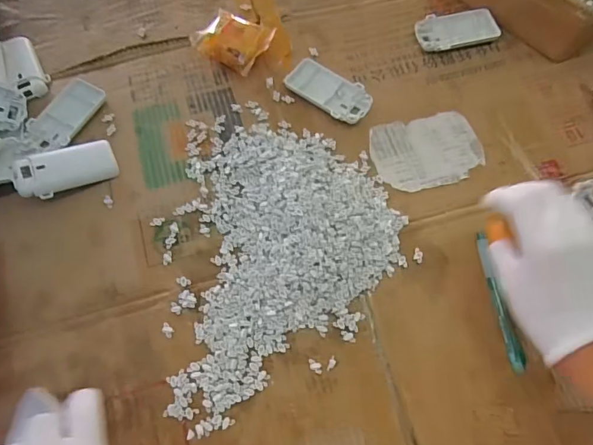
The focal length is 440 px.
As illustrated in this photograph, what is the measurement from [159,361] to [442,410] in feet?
0.813

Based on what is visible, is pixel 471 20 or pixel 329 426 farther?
pixel 471 20

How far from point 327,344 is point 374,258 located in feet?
0.294

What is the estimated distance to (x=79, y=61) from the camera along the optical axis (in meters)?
0.515

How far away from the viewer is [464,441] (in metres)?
0.374

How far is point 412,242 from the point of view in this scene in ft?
1.419

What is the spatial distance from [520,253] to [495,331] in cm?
10.0

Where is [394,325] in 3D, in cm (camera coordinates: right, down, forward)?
(8.9, 9.4, 40.7)

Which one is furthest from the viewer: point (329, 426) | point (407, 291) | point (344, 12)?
point (344, 12)

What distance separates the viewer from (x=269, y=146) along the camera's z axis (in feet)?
1.510

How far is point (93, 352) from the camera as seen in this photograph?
388 millimetres

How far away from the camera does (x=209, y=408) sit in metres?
0.377

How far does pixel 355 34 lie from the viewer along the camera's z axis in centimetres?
53.4

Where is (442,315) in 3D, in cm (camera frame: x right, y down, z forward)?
(13.4, 8.5, 41.1)

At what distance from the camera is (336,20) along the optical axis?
1.771ft

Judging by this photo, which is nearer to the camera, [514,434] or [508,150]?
[514,434]

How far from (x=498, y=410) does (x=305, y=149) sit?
29.7 cm

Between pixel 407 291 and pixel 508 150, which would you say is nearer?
pixel 407 291

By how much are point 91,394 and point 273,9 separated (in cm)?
46.2

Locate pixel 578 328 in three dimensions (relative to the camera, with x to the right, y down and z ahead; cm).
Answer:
(20.1, 7.6, 32.2)

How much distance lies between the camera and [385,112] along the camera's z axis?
1.605 feet

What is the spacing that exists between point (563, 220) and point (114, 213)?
0.392m

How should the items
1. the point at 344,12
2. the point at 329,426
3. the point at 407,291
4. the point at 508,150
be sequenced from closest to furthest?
the point at 329,426
the point at 407,291
the point at 508,150
the point at 344,12
